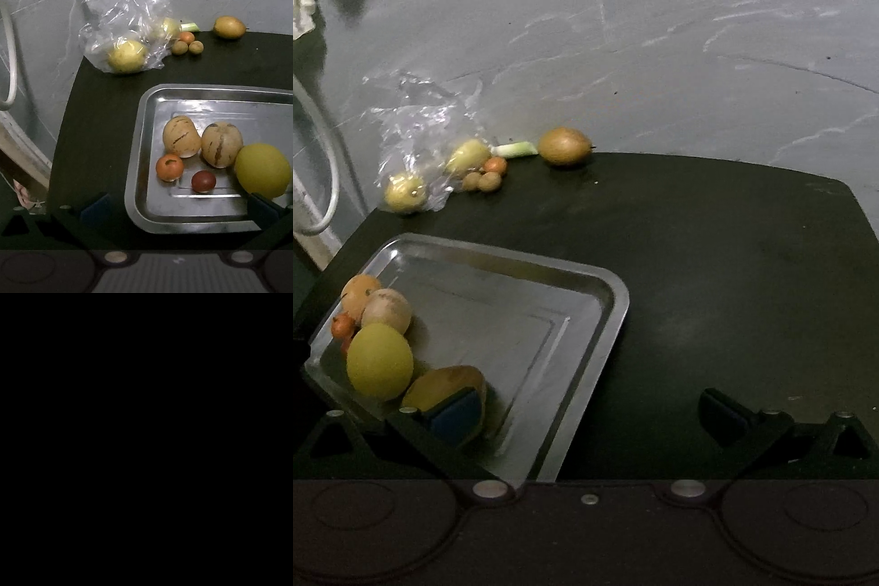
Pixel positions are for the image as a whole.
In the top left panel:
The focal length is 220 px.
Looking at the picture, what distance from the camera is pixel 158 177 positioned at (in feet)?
0.78

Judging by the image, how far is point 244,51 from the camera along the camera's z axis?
1.179 ft

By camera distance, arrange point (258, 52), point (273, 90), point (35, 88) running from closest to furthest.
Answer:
point (273, 90) → point (258, 52) → point (35, 88)

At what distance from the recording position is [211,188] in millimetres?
210

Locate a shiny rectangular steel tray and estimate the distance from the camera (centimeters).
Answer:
(236, 94), 27.9 centimeters

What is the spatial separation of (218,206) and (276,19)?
0.45 meters

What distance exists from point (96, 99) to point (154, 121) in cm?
10.4

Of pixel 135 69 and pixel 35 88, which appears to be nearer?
pixel 135 69

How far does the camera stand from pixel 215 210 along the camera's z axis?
208mm

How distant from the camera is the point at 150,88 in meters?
0.30

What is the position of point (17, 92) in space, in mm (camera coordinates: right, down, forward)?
(-364, -142, 509)

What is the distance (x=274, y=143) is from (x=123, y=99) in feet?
0.73

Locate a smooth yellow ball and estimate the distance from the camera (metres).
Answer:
(263, 170), 0.176 metres

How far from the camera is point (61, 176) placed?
0.826 ft

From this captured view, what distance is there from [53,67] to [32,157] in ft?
0.92

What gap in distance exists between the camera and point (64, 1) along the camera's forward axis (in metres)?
0.34

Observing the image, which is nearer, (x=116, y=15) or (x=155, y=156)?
(x=155, y=156)

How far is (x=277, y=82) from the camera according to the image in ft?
1.00

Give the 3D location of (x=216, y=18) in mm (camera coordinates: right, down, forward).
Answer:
(135, -261, 367)
